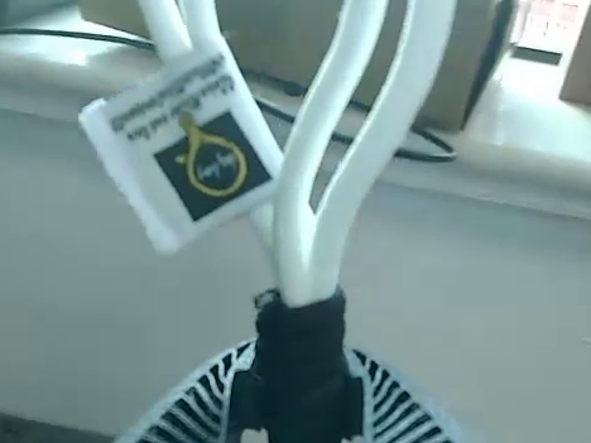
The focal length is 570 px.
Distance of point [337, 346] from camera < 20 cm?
Yes.

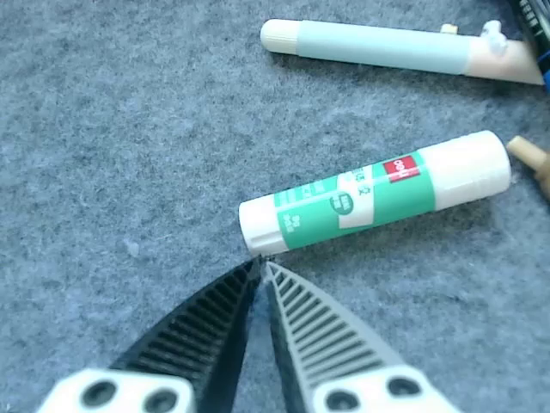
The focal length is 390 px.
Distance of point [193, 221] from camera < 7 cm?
No.

